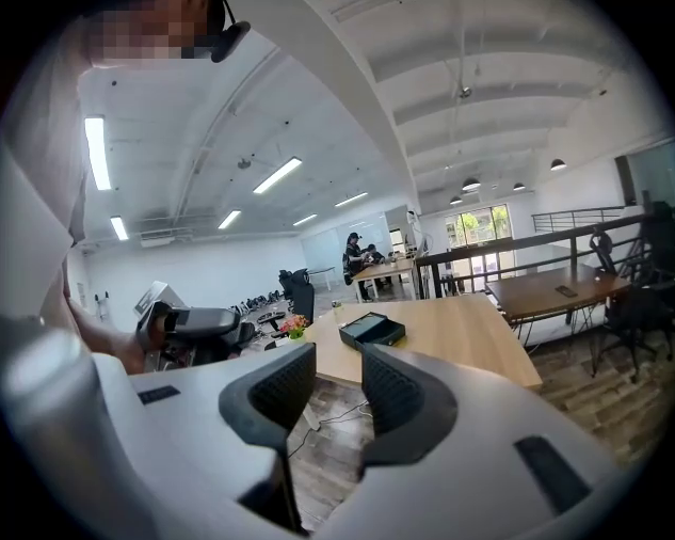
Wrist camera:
- the box at pixel (371, 330) depth: 2.6 feet
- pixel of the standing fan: Standing fan not visible
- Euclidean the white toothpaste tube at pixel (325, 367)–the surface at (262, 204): No white toothpaste tube in view
- 3D distance between the surface at (320, 413) and the surface at (206, 274): 18.1 feet
